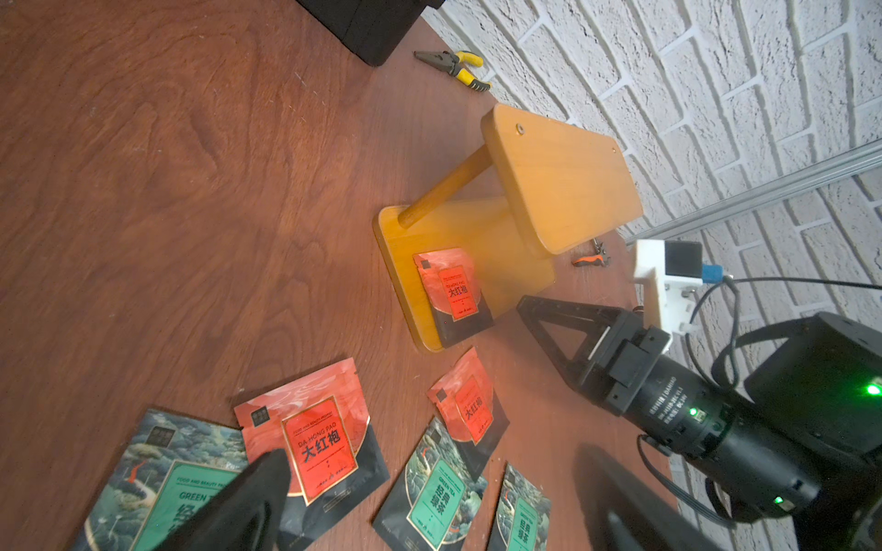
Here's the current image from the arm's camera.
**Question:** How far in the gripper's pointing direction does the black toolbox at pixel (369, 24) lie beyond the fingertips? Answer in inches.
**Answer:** The black toolbox at pixel (369, 24): 12.7 inches.

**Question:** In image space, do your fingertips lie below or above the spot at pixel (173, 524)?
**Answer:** In the photo, the fingertips are above the spot at pixel (173, 524).

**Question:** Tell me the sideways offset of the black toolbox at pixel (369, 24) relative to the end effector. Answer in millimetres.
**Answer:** I'd say 65 millimetres left.

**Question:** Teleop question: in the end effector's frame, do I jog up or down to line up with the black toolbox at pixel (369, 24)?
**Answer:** You'd move up.

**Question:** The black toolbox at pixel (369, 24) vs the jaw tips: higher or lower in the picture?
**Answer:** In the picture, the black toolbox at pixel (369, 24) appears higher than the jaw tips.

